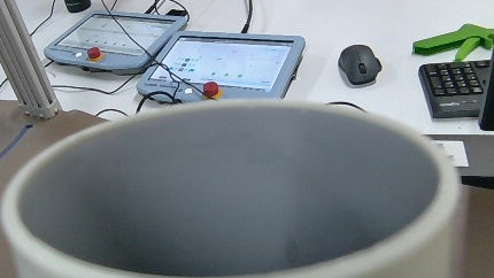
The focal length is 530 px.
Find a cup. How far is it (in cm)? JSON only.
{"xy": [230, 238], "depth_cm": 14.5}
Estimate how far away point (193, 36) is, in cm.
116.4
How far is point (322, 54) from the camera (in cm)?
106.6
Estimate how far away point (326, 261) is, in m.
0.14
